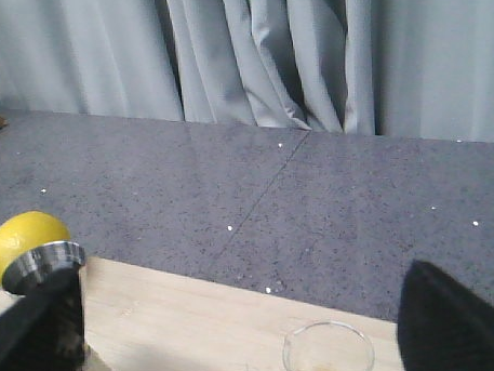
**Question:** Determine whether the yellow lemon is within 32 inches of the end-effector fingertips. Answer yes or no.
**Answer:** Yes

